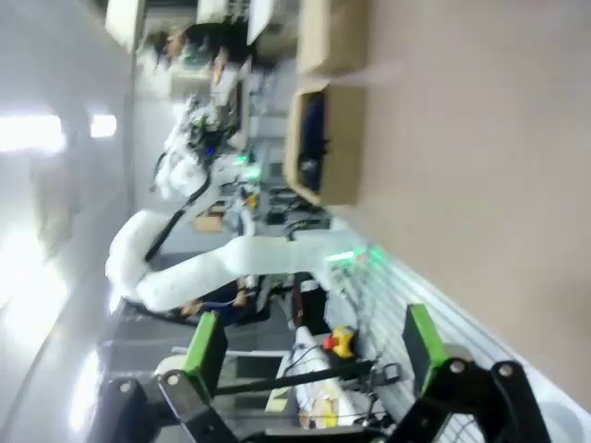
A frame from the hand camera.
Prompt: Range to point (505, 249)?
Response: 32.3cm

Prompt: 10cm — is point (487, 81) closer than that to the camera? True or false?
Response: false

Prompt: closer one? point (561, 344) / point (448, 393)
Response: point (448, 393)

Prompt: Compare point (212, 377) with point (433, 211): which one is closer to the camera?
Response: point (212, 377)

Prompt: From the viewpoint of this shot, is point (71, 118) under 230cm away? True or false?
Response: false

